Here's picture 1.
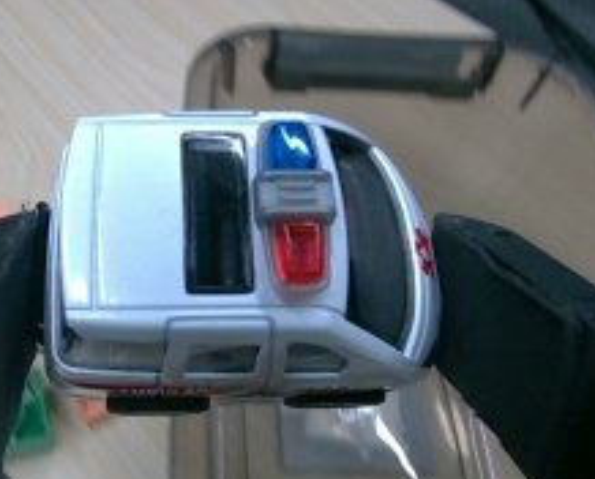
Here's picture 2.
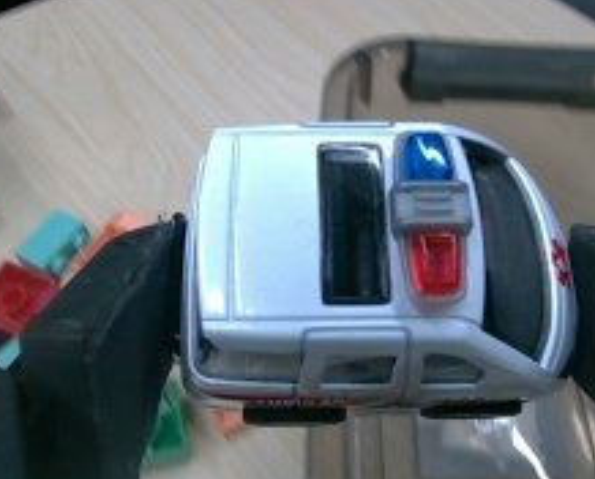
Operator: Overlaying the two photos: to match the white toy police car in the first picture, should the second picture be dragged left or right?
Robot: left
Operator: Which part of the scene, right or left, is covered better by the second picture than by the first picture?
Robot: left
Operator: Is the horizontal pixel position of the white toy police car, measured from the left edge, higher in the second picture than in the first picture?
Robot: yes
